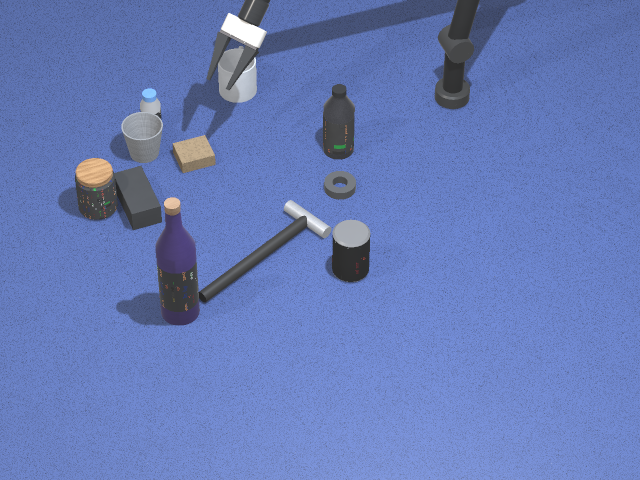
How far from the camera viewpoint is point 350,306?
3.662 meters

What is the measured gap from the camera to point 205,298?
3.651 meters

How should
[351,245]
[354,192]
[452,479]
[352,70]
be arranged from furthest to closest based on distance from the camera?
1. [352,70]
2. [354,192]
3. [351,245]
4. [452,479]

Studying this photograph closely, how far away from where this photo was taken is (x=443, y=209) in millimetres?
3846

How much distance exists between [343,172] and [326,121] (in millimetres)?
112

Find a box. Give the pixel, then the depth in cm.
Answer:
(137, 198), 379.6 cm

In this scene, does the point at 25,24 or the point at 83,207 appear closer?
the point at 83,207

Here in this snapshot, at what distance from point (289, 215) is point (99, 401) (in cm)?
60.0

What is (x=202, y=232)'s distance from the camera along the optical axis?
3.798m

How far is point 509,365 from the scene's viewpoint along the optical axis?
3560 millimetres

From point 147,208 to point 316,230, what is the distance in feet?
1.132

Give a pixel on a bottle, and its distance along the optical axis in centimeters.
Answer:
[338, 124], 387.2 centimeters

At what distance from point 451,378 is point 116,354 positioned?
0.642 metres

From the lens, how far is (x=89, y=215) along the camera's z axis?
12.495 ft

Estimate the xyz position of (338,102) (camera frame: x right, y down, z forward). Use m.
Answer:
(0.038, -0.284, 3.850)

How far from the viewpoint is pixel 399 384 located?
11.573ft

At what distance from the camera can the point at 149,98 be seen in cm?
392.2

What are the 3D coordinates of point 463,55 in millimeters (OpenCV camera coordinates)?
(304, -391, 3952)

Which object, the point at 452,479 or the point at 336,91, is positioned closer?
the point at 452,479
